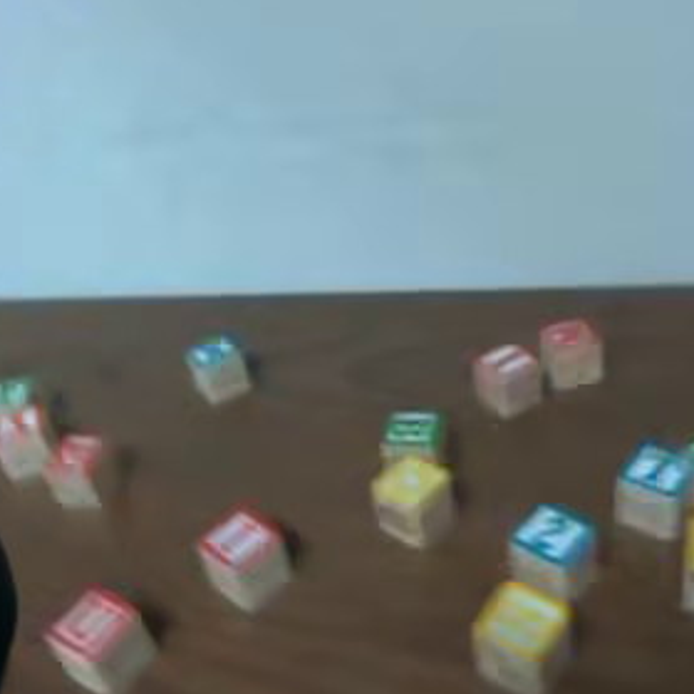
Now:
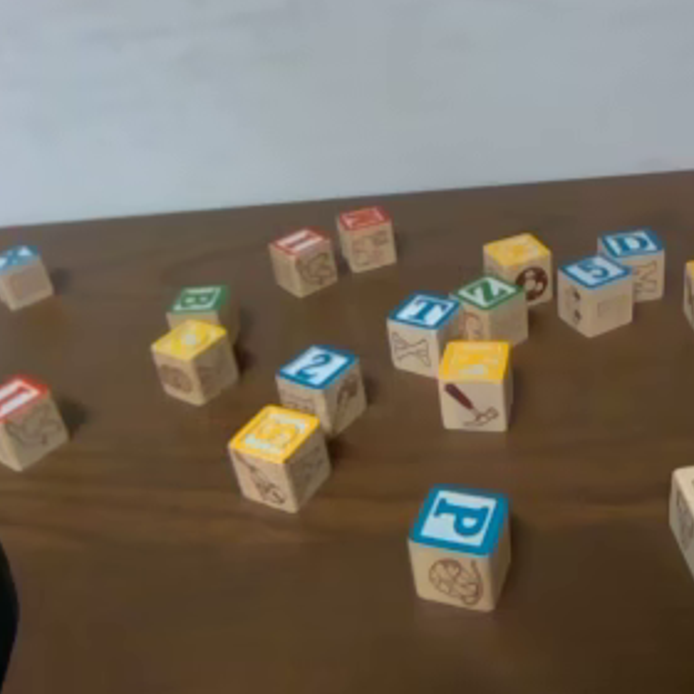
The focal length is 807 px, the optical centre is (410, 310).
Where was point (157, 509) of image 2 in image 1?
[392, 678]
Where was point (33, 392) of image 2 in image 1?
[261, 533]
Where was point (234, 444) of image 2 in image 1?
[479, 629]
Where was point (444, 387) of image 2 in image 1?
[692, 574]
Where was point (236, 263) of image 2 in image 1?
[426, 360]
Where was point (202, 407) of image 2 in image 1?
[421, 550]
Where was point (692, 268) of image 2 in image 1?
out of view
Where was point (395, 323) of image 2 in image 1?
[627, 483]
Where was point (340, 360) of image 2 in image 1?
[576, 528]
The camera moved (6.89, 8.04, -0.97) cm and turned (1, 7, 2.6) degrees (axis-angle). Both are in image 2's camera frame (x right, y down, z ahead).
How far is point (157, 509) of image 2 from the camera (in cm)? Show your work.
Same point in image 1: (392, 678)
Lens distortion: small
Without the rotation = (392, 678) rotated by (-1, -7, -2.6) degrees = (309, 701)
Disparity in y = 701 − 509 = 192 px
Pixels from centre = 701 − 310 = 391 px
Depth = (focal length × move down − pixels from centre × move ahead) ÷ disparity = (807 × 8.04 − 391 × (-0.97)) ÷ 192 = (6488.28 − (-379.27)) ÷ 192 = 6867.55 ÷ 192 = 35.8 cm
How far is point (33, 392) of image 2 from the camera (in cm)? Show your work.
Same point in image 1: (261, 533)
Lens distortion: small
Without the rotation = (261, 533) rotated by (-1, -7, -2.6) degrees = (166, 564)
Disparity in y = 564 − 392 = 172 px
Pixels from centre = 564 − 310 = 254 px
Depth = (focal length × move down − pixels from centre × move ahead) ÷ disparity = (807 × 8.04 − 254 × (-0.97)) ÷ 172 = (6488.28 − (-246.38)) ÷ 172 = 6734.66 ÷ 172 = 39.2 cm
